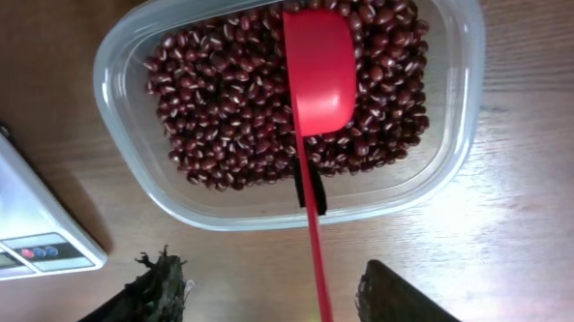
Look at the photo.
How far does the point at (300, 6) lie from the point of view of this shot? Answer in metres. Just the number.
0.126
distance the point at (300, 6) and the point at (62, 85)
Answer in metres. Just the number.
0.183
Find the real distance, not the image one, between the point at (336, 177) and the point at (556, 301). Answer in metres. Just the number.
0.290
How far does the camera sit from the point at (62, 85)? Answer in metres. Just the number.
0.211
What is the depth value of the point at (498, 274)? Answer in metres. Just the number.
0.292
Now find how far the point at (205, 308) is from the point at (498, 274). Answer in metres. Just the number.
0.300
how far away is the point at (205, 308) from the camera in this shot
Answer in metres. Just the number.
0.355
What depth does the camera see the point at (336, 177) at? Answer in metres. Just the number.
0.179
